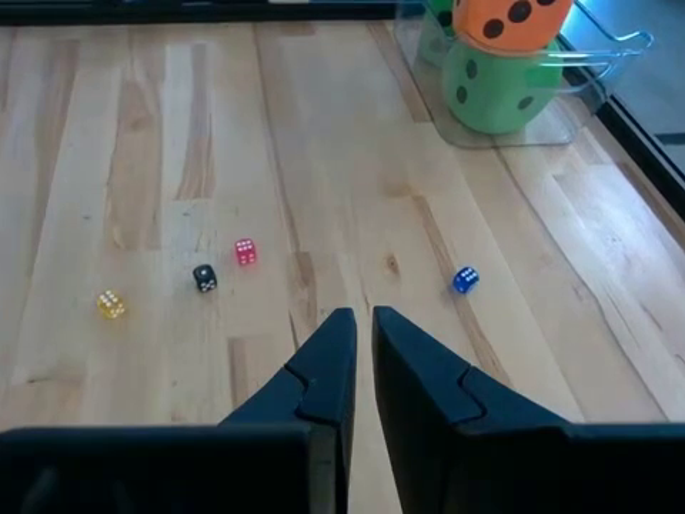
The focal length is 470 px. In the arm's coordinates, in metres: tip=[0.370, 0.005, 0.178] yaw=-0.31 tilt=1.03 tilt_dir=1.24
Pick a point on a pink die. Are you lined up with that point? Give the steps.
Pink die: at (243, 244)
Going straight down, the gripper lands at: (338, 502)
Gap right in the image ~ -0.069 m
Gap up in the image ~ 0.169 m
Image right, in the arm's axes = (cos(yaw), sin(yaw)) = (cos(-0.31), sin(-0.31)) = (0.952, -0.305)
Image up, in the arm's axes = (-sin(yaw), cos(yaw)) = (0.305, 0.952)
Move = gap right * image right + gap up * image up = -0.069 * (0.952, -0.305) + 0.169 * (0.305, 0.952) = (-0.014, 0.182) m
Target = tip + move = (0.370, 0.005) + (-0.014, 0.182) = (0.356, 0.187) m
Distance to move = sqrt((-0.014)**2 + 0.182**2) = 0.183 m
Lined up (within 0.02 m)? 0.183 >= 0.02, so no
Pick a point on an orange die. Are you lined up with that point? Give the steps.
Orange die: at (510, 27)
Going straight down, the gripper lands at: (338, 502)
Gap right in the image ~ 0.136 m
Gap up in the image ~ 0.319 m
Image right, in the arm's axes = (cos(yaw), sin(yaw)) = (cos(-0.31), sin(-0.31)) = (0.952, -0.305)
Image up, in the arm's axes = (-sin(yaw), cos(yaw)) = (0.305, 0.952)
Move = gap right * image right + gap up * image up = 0.136 * (0.952, -0.305) + 0.319 * (0.305, 0.952) = (0.227, 0.262) m
Target = tip + move = (0.370, 0.005) + (0.227, 0.262) = (0.597, 0.267) m
Distance to move = sqrt(0.227**2 + 0.262**2) = 0.347 m
Lined up (within 0.02 m)? 0.347 >= 0.02, so no
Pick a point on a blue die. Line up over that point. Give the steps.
Blue die: at (465, 279)
Going straight down, the gripper lands at: (338, 502)
Gap right in the image ~ 0.094 m
Gap up in the image ~ 0.146 m
Image right, in the arm's axes = (cos(yaw), sin(yaw)) = (cos(-0.31), sin(-0.31)) = (0.952, -0.305)
Image up, in the arm's axes = (-sin(yaw), cos(yaw)) = (0.305, 0.952)
Move = gap right * image right + gap up * image up = 0.094 * (0.952, -0.305) + 0.146 * (0.305, 0.952) = (0.134, 0.110) m
Target = tip + move = (0.370, 0.005) + (0.134, 0.110) = (0.504, 0.115) m
Distance to move = sqrt(0.134**2 + 0.110**2) = 0.173 m
Already lined up (within 0.02 m)? 0.173 >= 0.02, so no
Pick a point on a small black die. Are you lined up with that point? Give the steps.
Small black die: at (206, 277)
Going straight down, the gripper lands at: (338, 502)
Gap right in the image ~ -0.090 m
Gap up in the image ~ 0.137 m
Image right, in the arm's axes = (cos(yaw), sin(yaw)) = (cos(-0.31), sin(-0.31)) = (0.952, -0.305)
Image up, in the arm's axes = (-sin(yaw), cos(yaw)) = (0.305, 0.952)
Move = gap right * image right + gap up * image up = -0.090 * (0.952, -0.305) + 0.137 * (0.305, 0.952) = (-0.044, 0.158) m
Target = tip + move = (0.370, 0.005) + (-0.044, 0.158) = (0.326, 0.163) m
Distance to move = sqrt((-0.044)**2 + 0.158**2) = 0.164 m
Lined up (within 0.02 m)? 0.164 >= 0.02, so no
